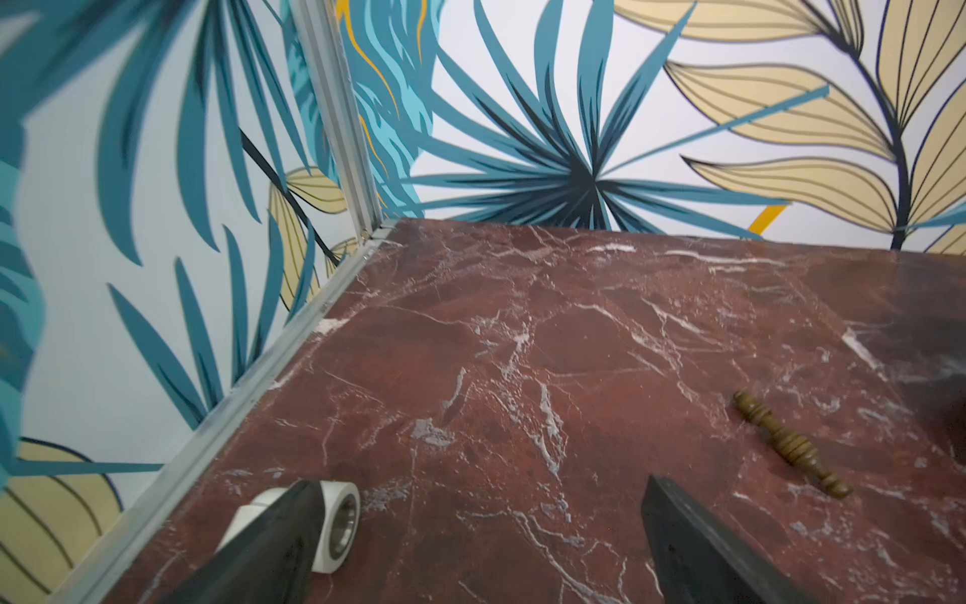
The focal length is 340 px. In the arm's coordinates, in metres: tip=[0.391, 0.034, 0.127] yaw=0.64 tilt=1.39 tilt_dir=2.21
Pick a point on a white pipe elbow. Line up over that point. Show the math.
White pipe elbow: pixel (340, 522)
Spot straight below the gripper: below the picture
Error right in the picture ≈ -0.077 m
Error up in the picture ≈ 0.032 m
Picture right, in the arm's axes = (cos(yaw), sin(yaw)) = (cos(0.64), sin(0.64)) = (0.802, 0.597)
Picture up, in the arm's axes = (-sin(yaw), cos(yaw)) = (-0.597, 0.802)
Move = error right × picture right + error up × picture up = -0.077 × (0.802, 0.597) + 0.032 × (-0.597, 0.802) = (-0.081, -0.020) m
Goal = tip + move = (0.391, 0.034) + (-0.081, -0.020) = (0.310, 0.014) m
Length of the move = √((-0.081)² + (-0.020)²) = 0.083 m
Lined up before the move (within 0.02 m)? 0.083 ≥ 0.02, so no
